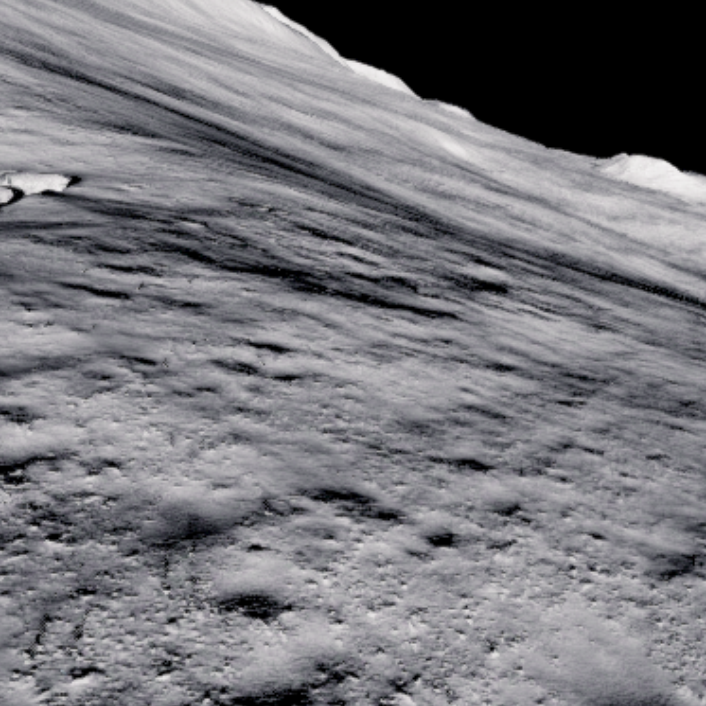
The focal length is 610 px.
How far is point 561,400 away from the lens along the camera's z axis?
11735 millimetres

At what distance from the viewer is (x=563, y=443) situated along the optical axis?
9820 mm

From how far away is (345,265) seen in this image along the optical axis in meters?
16.9

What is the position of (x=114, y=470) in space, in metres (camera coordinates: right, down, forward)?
(-2.64, 1.36, 7.02)

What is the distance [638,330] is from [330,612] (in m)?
17.5

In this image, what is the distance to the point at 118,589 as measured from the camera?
537 centimetres

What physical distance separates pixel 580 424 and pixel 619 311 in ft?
41.2

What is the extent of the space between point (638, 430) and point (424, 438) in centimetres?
501

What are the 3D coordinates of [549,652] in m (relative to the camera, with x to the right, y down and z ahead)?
(1.94, 2.96, 5.46)

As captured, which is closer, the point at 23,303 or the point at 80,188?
the point at 23,303

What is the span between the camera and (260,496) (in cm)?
691

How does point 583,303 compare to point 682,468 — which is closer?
point 682,468

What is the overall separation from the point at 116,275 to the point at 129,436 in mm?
5927

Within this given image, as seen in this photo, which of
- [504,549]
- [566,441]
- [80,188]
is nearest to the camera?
[504,549]

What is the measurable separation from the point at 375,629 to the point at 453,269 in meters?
15.7

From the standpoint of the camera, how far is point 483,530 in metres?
7.04

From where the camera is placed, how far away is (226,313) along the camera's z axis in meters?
11.8

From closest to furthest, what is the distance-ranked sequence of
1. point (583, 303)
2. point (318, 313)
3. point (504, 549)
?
point (504, 549) → point (318, 313) → point (583, 303)

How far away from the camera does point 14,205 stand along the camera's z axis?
1656cm

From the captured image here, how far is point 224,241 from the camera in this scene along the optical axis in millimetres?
16267

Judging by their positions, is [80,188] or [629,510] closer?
[629,510]

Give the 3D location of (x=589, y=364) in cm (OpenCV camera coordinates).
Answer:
(588, 30, 1453)

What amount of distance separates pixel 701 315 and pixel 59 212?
2523 centimetres
